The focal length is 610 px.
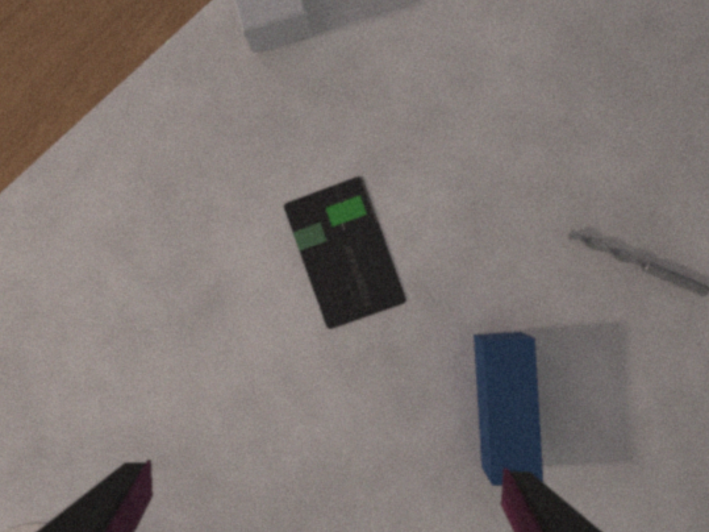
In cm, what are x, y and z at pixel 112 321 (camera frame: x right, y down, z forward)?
(-15.9, 3.7, 39.3)

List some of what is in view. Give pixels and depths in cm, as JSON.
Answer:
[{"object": "block", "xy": [508, 404], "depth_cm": 36.1}, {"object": "card", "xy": [345, 253], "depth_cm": 39.1}, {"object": "cube", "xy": [268, 1], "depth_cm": 35.1}]

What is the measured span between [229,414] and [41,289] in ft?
0.491

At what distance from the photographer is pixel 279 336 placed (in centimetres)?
39.2

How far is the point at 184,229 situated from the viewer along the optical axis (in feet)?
1.285

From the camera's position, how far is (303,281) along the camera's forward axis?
39.2 cm

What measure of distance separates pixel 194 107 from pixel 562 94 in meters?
0.232

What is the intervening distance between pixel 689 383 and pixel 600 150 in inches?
6.05

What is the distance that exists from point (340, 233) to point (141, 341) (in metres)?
0.148

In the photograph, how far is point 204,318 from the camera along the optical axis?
0.392m

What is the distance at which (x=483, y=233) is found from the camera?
0.391 meters

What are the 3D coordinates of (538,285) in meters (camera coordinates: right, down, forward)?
(0.114, 0.012, 0.391)

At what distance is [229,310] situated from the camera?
1.287 feet

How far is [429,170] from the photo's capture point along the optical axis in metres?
0.391

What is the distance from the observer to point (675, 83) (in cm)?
38.9
